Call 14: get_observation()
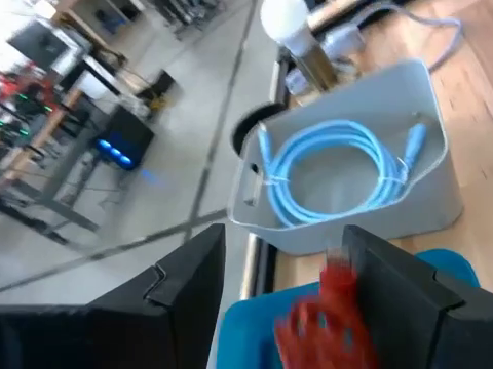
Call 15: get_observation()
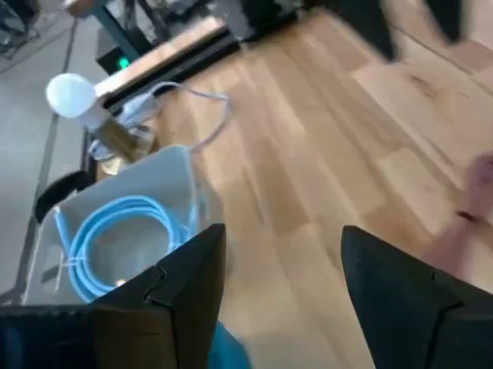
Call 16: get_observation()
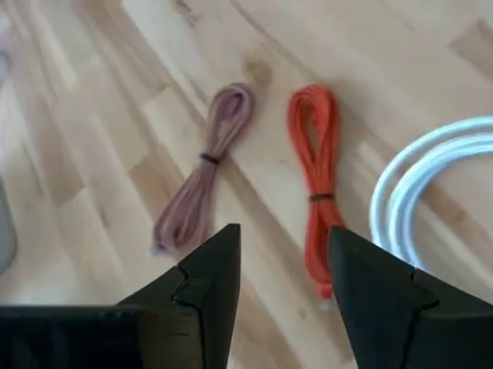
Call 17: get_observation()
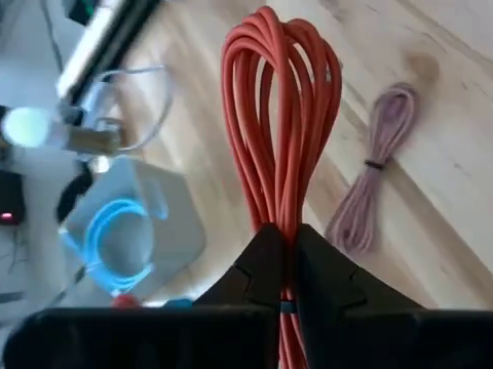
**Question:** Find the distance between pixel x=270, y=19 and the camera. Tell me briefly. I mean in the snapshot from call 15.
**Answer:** I'd estimate 0.6m.

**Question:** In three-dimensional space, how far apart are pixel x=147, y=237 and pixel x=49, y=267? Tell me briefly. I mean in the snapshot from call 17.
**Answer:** roughly 2.7m

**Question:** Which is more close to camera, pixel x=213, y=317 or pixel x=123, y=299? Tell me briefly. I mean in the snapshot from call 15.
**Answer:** pixel x=123, y=299

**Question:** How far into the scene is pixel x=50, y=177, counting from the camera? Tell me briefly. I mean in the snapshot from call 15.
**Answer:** Somewhere near 2.4m.

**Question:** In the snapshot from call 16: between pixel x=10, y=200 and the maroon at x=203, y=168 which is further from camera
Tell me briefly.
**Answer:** Looks like pixel x=10, y=200.

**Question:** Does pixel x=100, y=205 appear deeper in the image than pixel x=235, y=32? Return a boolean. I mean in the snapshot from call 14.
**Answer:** false

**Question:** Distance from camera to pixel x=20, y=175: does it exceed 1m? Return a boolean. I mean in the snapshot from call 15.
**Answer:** true

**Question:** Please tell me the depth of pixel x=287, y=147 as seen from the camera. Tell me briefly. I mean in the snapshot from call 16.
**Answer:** 0.3m.

